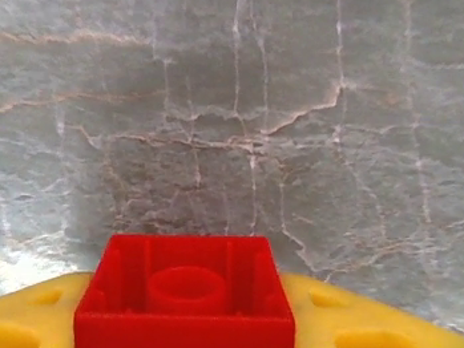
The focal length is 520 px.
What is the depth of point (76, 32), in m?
0.110
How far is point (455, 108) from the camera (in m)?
0.111
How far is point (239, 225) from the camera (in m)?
0.115
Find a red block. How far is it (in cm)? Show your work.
Pixel: (184, 323)
Edges: (75, 332), (294, 332)
Apparent size = 294 - 75 = 219 px
Real size: about 2.9 cm
Depth = focal length * real size / apparent size = 520 * 2.9 / 219 = 6.9 cm
